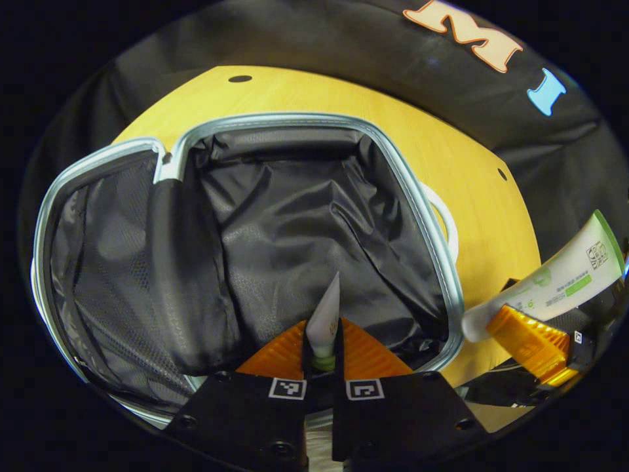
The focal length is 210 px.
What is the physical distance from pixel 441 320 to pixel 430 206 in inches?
5.05

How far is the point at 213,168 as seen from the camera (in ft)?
0.680

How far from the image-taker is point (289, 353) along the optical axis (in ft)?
0.310

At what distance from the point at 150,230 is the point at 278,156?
0.166m

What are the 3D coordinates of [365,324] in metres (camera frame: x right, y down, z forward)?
(0.051, 0.102, 0.192)

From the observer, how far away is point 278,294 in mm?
184

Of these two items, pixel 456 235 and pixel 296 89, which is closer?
pixel 456 235

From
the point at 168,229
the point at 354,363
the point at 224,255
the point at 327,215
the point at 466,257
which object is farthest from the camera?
the point at 466,257

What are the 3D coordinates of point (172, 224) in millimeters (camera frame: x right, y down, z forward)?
(-98, -9, 121)

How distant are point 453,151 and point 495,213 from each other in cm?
20.3

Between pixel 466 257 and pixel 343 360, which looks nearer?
pixel 343 360

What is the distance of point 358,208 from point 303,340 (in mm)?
177

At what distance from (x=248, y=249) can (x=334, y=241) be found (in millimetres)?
88

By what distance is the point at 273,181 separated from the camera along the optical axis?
222 mm

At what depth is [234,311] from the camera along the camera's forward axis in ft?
0.513

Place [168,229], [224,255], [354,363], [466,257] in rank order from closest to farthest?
[354,363] → [168,229] → [224,255] → [466,257]

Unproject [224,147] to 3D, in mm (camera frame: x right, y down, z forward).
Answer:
(-97, -107, 191)

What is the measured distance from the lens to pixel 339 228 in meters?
0.225

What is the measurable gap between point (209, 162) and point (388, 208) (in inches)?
8.19

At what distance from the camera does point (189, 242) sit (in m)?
0.132

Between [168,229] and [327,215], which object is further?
[327,215]

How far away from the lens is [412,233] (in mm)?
193

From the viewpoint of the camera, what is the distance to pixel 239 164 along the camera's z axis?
0.718 ft
